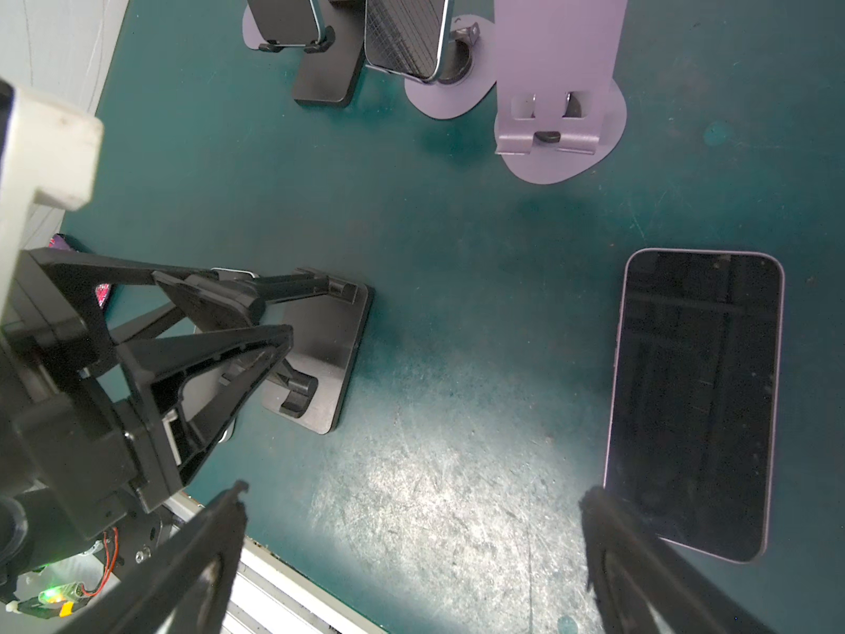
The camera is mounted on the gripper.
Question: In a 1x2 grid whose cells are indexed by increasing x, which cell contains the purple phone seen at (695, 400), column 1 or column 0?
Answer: column 1

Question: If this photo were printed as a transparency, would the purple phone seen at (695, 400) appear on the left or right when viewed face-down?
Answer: left

